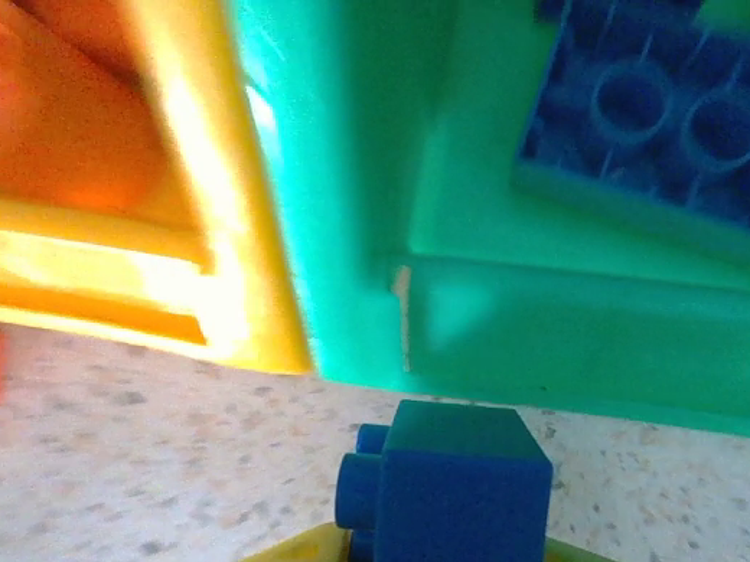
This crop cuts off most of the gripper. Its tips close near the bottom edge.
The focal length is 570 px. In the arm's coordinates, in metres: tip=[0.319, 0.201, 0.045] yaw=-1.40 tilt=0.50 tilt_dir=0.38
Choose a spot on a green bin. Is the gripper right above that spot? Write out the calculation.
Green bin: at (610, 339)
Where the gripper would land: (433, 561)
Error right in the image ≈ 0.027 m
Error up in the image ≈ 0.036 m
Image right, in the arm's axes = (cos(yaw), sin(yaw)) = (cos(-1.40), sin(-1.40)) = (0.170, -0.985)
Image up, in the arm's axes = (-sin(yaw), cos(yaw)) = (0.985, 0.170)
Move = error right × image right + error up × image up = 0.027 × (0.170, -0.985) + 0.036 × (0.985, 0.170) = (0.040, -0.020) m
Target = tip + move = (0.319, 0.201) + (0.040, -0.020) = (0.359, 0.181) m
Distance to move = √(0.040² + (-0.020)²) = 0.045 m
Lined up (within 0.02 m)? 0.045 ≥ 0.02, so no
